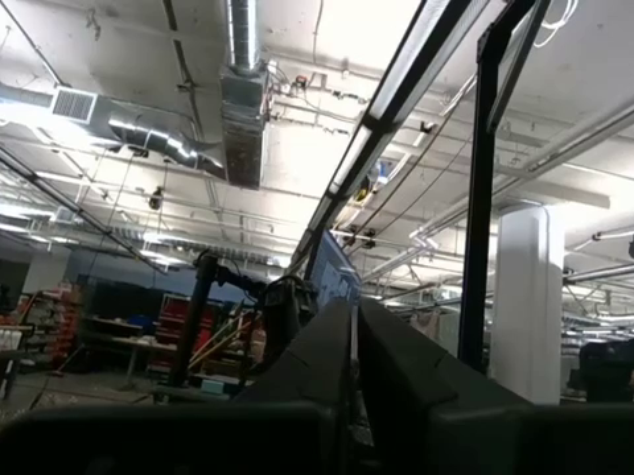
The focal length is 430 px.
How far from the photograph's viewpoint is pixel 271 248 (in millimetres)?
4909

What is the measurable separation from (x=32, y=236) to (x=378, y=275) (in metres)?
3.759

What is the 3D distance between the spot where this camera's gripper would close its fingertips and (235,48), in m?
2.345

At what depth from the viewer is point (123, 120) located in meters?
3.006

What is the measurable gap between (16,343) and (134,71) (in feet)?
7.681

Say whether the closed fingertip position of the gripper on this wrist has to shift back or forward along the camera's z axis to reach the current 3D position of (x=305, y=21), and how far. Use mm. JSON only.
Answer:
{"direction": "forward", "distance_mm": 2148}

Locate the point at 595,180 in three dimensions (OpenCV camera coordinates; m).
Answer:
(2.164, -0.447, 3.319)

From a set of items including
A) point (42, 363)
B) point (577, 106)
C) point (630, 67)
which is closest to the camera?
point (630, 67)

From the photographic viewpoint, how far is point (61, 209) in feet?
15.251

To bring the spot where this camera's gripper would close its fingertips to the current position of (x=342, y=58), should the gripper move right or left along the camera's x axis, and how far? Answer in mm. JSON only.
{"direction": "right", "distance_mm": 136}

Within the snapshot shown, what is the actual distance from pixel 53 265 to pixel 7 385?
166.2 cm

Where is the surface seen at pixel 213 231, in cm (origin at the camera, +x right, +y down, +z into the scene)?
(-119.7, -6.8, 493.5)

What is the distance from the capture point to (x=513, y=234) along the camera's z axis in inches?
145.02

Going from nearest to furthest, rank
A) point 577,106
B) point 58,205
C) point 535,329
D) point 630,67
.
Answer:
1. point 630,67
2. point 577,106
3. point 535,329
4. point 58,205

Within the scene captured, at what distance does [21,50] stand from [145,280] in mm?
2574

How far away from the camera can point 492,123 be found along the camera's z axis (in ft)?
2.478

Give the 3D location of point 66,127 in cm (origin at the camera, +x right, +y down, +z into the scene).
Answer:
(-179.5, -79.0, 304.4)

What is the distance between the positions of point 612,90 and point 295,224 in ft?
10.184

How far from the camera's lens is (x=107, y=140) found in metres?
3.111

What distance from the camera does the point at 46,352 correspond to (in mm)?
3988

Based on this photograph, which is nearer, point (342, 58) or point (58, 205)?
point (342, 58)

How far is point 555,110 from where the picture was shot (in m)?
2.673

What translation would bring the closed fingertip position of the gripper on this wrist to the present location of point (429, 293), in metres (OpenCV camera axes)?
(1.210, 0.588, 4.526)

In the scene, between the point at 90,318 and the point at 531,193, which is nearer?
the point at 531,193

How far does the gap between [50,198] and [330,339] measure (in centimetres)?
535.8

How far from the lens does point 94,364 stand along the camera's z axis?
13.681ft

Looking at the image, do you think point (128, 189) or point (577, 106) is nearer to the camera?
point (577, 106)
